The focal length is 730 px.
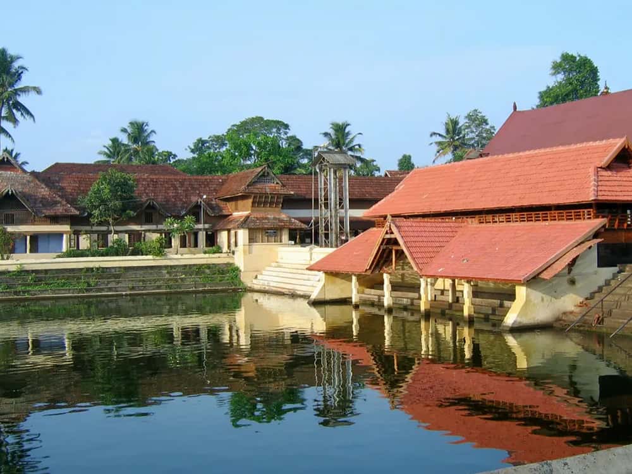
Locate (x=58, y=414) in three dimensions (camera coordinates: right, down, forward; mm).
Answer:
(-5058, 3494, 14297)

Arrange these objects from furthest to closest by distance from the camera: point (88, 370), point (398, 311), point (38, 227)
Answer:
1. point (38, 227)
2. point (398, 311)
3. point (88, 370)

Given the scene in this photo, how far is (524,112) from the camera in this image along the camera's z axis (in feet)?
141

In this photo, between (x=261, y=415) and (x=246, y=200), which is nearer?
(x=261, y=415)

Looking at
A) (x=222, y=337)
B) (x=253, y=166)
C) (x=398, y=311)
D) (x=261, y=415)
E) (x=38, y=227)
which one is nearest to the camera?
(x=261, y=415)

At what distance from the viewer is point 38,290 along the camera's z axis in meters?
36.1

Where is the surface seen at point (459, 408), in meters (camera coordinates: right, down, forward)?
(2.74, 3.27, 13.89)

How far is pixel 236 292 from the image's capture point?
3888 centimetres

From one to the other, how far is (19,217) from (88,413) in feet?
101

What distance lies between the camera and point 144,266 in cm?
3872

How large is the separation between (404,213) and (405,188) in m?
2.76

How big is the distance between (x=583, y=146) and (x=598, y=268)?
5.82m

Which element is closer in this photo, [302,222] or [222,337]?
[222,337]

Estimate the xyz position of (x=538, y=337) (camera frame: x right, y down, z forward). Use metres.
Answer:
(6.34, 2.88, 20.77)

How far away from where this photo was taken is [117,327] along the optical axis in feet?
85.5

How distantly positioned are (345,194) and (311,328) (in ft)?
56.3

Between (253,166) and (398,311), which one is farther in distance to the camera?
(253,166)

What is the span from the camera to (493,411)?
1358 centimetres

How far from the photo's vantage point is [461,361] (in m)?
18.5

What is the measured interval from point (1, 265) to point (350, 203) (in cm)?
2305

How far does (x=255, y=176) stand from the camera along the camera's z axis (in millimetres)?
43781

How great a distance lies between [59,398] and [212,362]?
454 cm

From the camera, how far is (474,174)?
1210 inches
